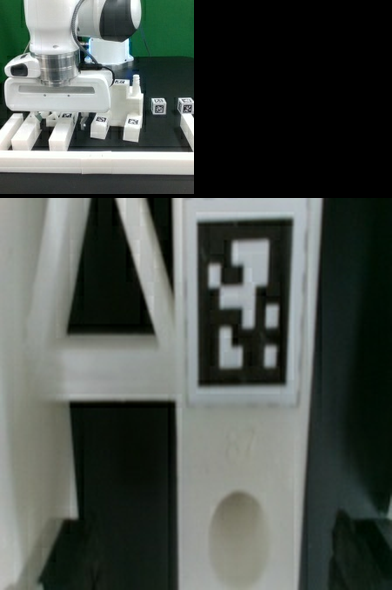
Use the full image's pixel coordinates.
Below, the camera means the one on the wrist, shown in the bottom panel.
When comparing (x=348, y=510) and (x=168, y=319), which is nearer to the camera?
(x=168, y=319)

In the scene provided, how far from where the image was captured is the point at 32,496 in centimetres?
7.6

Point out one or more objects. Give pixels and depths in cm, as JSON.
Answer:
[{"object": "white bar", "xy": [239, 408], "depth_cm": 6.4}, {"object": "black-and-white tag", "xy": [242, 300], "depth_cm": 6.0}]

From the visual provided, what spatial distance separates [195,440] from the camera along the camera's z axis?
66 millimetres

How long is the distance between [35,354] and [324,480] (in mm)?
92

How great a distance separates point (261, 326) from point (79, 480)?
7.2 cm

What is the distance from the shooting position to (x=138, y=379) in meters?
0.073

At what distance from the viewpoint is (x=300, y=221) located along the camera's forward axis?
0.057 metres

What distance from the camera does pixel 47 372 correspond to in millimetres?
73

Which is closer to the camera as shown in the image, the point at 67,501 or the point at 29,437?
the point at 29,437

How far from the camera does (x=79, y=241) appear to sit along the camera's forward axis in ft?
0.259

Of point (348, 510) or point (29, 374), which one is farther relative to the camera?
point (348, 510)

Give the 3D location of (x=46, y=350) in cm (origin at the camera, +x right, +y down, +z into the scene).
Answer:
(-4.0, -0.6, 7.2)

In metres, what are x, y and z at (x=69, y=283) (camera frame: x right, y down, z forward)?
(-0.036, -0.017, 0.077)

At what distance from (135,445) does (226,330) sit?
4.8 cm

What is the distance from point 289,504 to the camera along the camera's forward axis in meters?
0.068

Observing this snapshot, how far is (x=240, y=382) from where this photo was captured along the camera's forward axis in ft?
0.207
